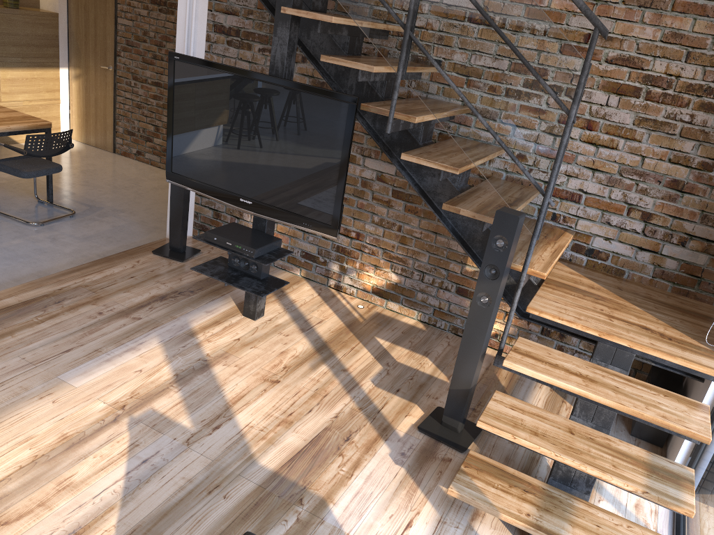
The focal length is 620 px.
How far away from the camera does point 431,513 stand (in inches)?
104

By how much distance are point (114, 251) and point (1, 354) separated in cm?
195

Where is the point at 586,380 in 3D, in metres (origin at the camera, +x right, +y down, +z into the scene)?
(1.03, 0.47, 2.79)

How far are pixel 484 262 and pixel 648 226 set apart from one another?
1260 millimetres

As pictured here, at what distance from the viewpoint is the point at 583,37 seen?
3.35 m

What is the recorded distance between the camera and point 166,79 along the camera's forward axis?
6.91m

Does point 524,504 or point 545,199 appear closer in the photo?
point 524,504

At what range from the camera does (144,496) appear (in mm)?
2466

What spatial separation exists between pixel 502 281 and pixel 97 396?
2.00 metres

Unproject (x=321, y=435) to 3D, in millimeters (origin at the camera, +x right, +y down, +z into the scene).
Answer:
(-171, 770, 2996)

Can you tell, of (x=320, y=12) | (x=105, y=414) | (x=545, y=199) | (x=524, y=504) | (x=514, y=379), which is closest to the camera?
(x=524, y=504)

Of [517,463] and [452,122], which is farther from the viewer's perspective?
[517,463]

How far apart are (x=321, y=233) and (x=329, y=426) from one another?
102 centimetres

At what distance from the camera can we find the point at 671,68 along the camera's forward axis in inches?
126

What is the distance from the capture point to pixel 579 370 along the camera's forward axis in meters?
2.86

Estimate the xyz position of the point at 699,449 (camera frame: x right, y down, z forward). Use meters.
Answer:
(1.64, 0.83, 2.96)

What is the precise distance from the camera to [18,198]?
224 inches

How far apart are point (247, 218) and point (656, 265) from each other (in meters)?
2.84

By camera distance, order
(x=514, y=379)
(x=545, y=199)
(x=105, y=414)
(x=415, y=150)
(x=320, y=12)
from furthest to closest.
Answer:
(x=514, y=379) → (x=320, y=12) → (x=415, y=150) → (x=105, y=414) → (x=545, y=199)

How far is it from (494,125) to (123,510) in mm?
2215

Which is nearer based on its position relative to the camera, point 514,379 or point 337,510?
point 337,510

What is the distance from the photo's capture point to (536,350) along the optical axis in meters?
2.98

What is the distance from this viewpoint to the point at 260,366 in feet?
11.3
